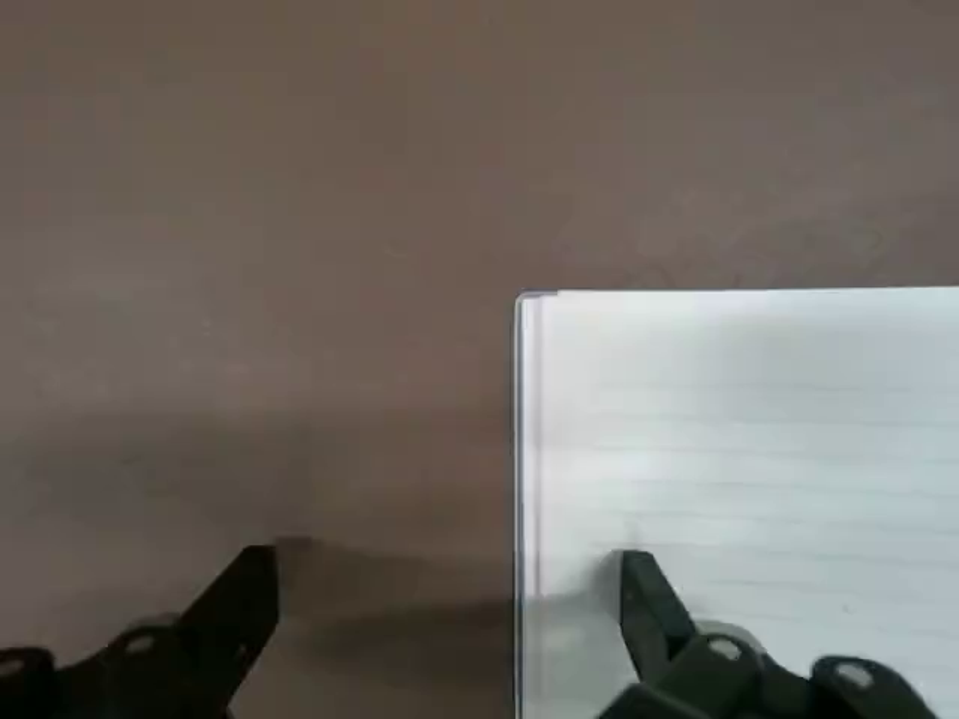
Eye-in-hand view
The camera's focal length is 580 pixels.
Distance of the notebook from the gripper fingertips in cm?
Roughly 8.5 cm
